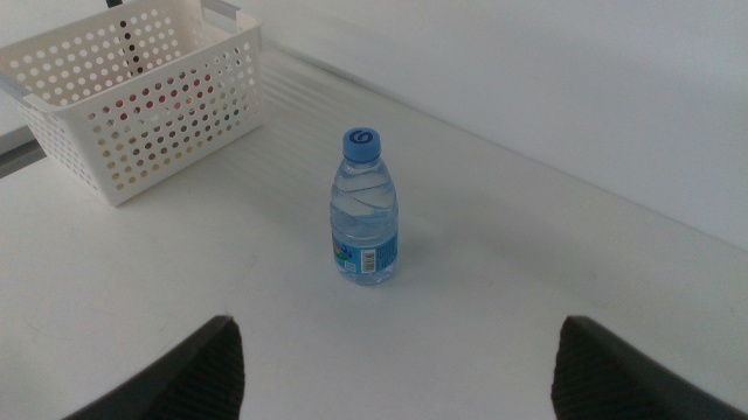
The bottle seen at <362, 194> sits 0.44 metres from the camera.
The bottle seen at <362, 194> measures 0.06 metres across.
